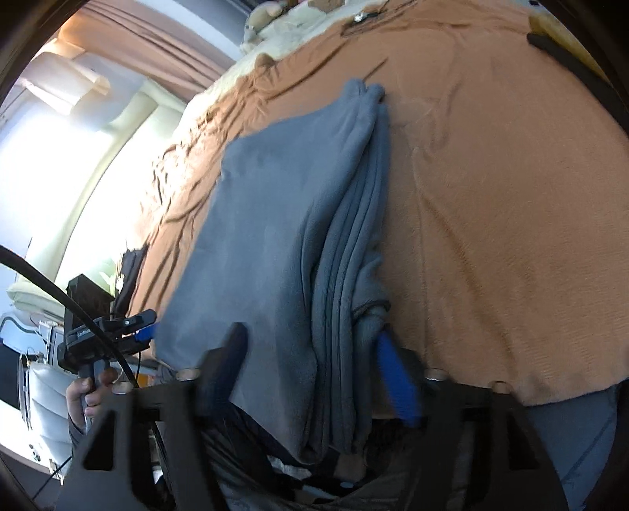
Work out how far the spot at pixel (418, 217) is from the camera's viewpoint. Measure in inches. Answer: 6.6 in.
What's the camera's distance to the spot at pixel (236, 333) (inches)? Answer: 4.6 in.
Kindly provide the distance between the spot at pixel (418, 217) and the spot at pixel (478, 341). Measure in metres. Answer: 0.094 m.
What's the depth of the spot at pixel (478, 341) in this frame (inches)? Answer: 4.3 in.
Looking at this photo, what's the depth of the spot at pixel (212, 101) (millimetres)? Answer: 863 mm.
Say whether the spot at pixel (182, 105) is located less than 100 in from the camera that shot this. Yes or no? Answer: Yes.
